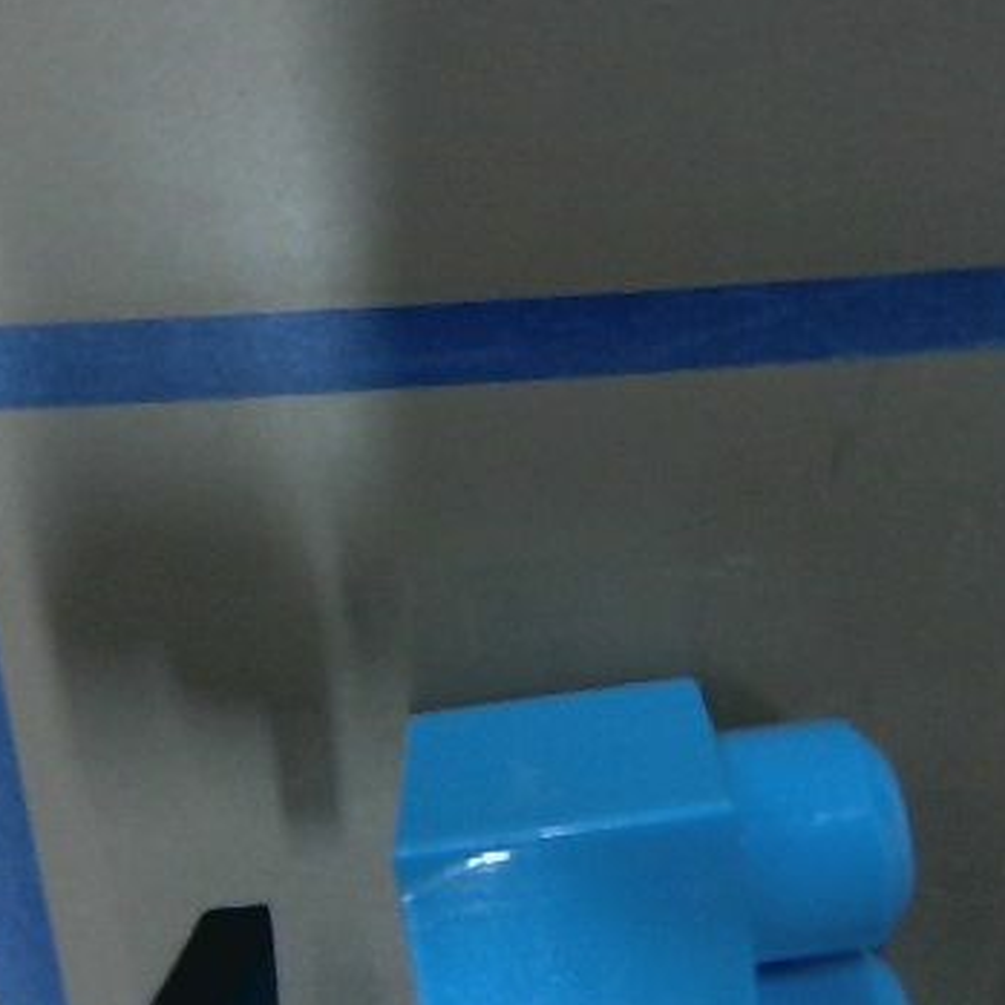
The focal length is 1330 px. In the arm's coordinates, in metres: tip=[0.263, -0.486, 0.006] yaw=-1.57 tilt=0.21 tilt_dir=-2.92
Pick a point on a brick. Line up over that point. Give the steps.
Brick: at (623, 897)
Spot straight below the gripper: (689, 920)
Gap right in the picture ≈ -0.010 m
Gap up in the picture ≈ 0.020 m
Picture right, in the arm's axes = (cos(yaw), sin(yaw)) = (cos(-1.57), sin(-1.57)) = (0.001, -1.000)
Picture up, in the arm's axes = (-sin(yaw), cos(yaw)) = (1.000, 0.001)
Move = gap right × picture right + gap up × picture up = -0.010 × (0.001, -1.000) + 0.020 × (1.000, 0.001) = (0.020, 0.010) m
Goal = tip + move = (0.263, -0.486) + (0.020, 0.010) = (0.283, -0.476) m
Distance to move = √(0.020² + 0.010²) = 0.022 m
Lined up before moving (within 0.02 m)? 0.022 ≥ 0.02, so no
